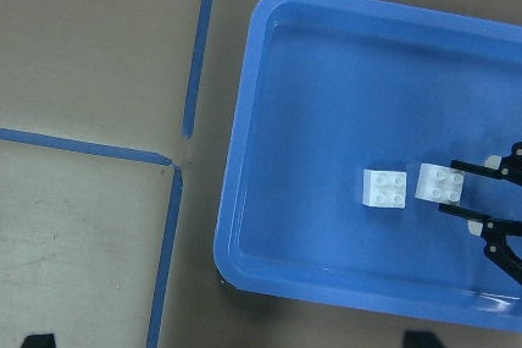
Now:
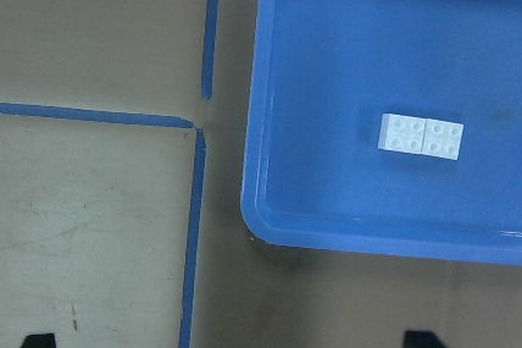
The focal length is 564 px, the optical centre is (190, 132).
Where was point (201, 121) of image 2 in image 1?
[180, 159]
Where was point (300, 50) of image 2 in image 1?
[284, 96]
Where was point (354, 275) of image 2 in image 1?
[322, 326]
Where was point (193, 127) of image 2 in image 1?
[171, 165]
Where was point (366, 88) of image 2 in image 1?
[347, 139]
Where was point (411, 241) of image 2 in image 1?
[381, 296]
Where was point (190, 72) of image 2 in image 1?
[173, 109]
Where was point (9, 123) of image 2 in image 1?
out of view
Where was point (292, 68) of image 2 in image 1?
[274, 114]
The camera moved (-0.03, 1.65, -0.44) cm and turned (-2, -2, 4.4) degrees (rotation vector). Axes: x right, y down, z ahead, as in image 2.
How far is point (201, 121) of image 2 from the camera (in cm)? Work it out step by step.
Same point in image 1: (180, 159)
Lens distortion: small
Corrected for the turn = (180, 159) rotated by (2, 2, -4.4) degrees = (201, 139)
Disparity in y = 139 − 121 = 18 px
Pixels from centre = 139 − 132 = 7 px
Depth = (focal length × move down − pixels from centre × move ahead) ÷ disparity = (564 × 1.65 − 7 × (-0.44)) ÷ 18 = (930.6 − (-3.08)) ÷ 18 = 933.68 ÷ 18 = 51.9 cm
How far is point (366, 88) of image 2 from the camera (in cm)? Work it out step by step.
Same point in image 1: (347, 139)
Lens distortion: small
Corrected for the turn = (347, 139) rotated by (2, 2, -4.4) degrees = (368, 106)
Disparity in y = 106 − 88 = 18 px
Pixels from centre = 106 − 132 = -26 px
Depth = (focal length × move down − pixels from centre × move ahead) ÷ disparity = (564 × 1.65 − (-26) × (-0.44)) ÷ 18 = (930.6 − 11.44) ÷ 18 = 919.16 ÷ 18 = 51.1 cm
